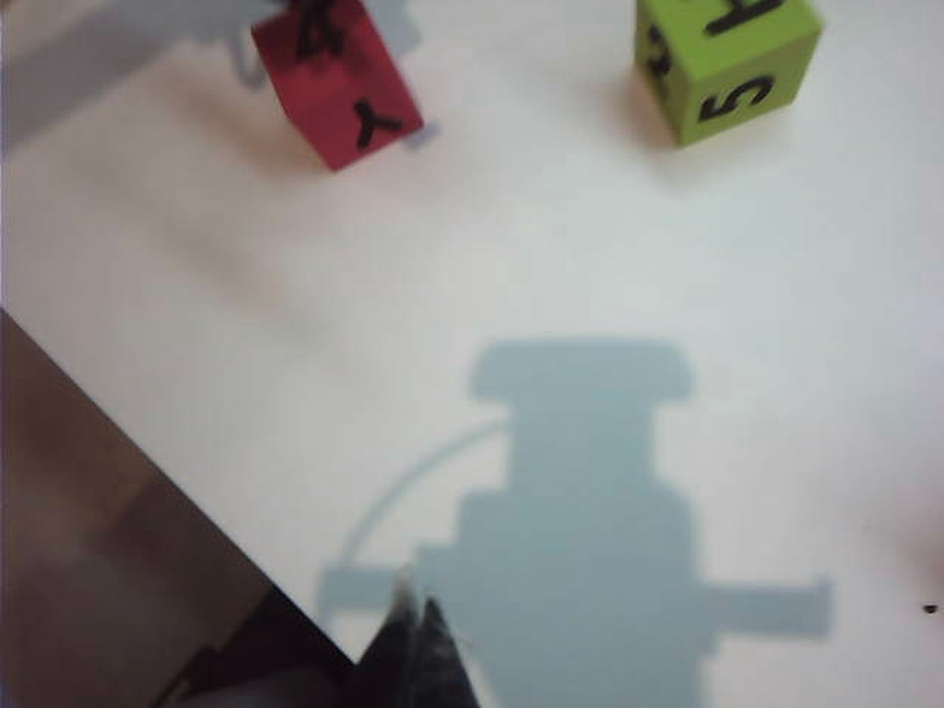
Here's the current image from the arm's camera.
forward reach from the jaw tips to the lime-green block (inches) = 8
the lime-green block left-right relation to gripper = right
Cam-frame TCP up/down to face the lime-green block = up
